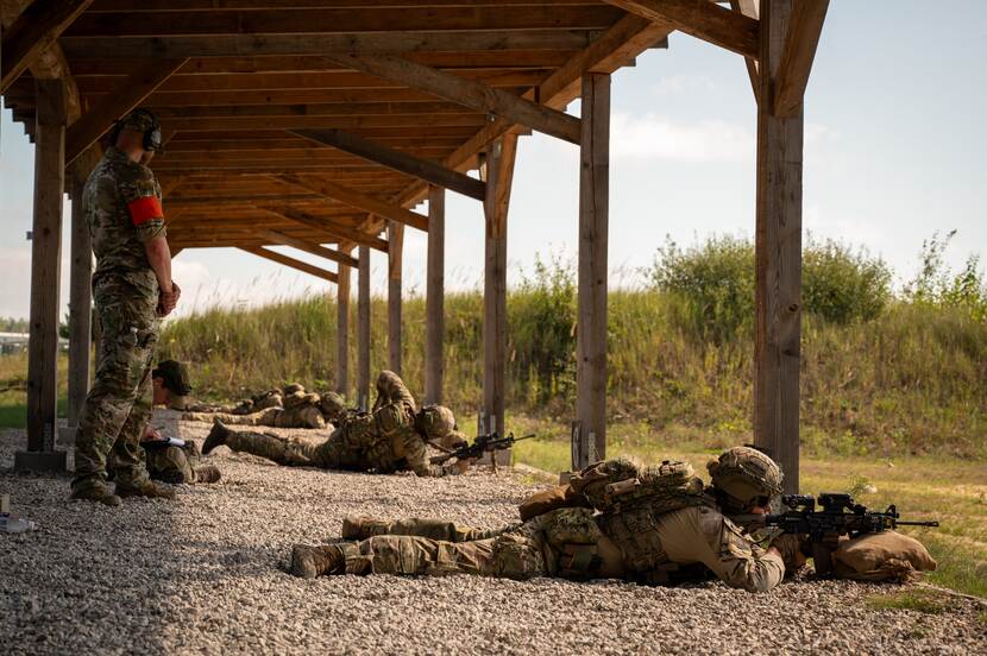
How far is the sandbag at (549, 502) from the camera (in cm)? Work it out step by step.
Opposite edges: (518, 510), (582, 495)
True span ≈ 32.6 cm
Span in pixels = sqrt((582 - 518)^2 + (510 - 495)^2) = 66 px
Focal length ≈ 1220 px
Distance = focal length * true span / span in pixels = 1220 * 32.6 / 66 = 602.6 cm
